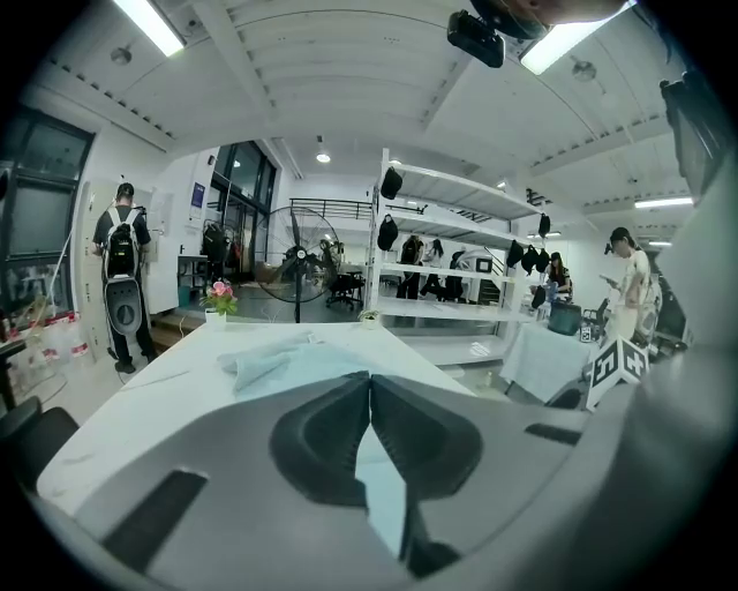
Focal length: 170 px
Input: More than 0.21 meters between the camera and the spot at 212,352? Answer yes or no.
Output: Yes
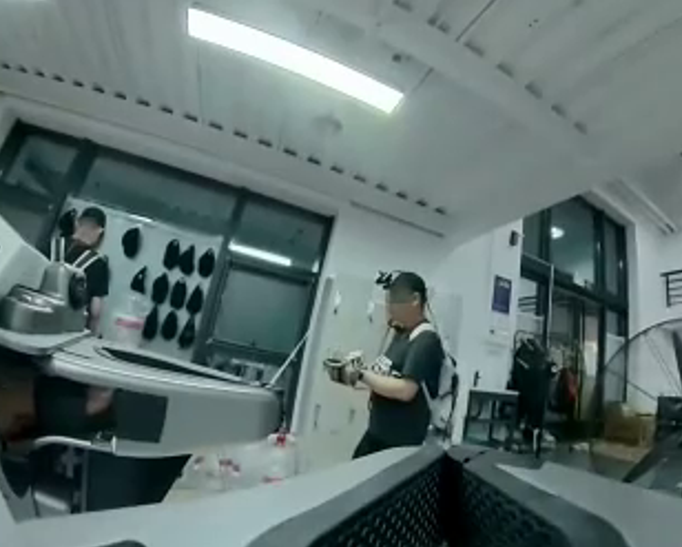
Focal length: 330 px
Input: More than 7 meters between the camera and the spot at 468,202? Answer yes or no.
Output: No
